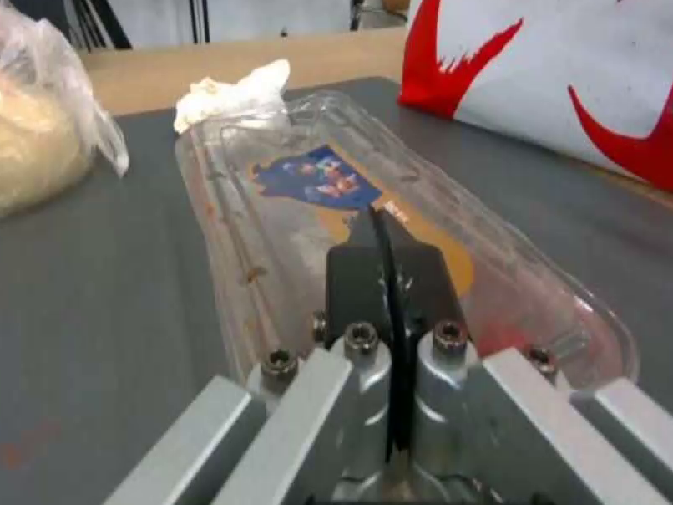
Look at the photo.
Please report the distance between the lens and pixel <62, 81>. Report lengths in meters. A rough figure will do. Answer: Close to 0.23 m.
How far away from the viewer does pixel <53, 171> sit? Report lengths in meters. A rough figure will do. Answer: Looks like 0.22 m.
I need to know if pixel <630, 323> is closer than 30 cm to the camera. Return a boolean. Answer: true
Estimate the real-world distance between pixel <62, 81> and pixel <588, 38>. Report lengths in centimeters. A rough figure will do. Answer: Straight line: 32 cm.
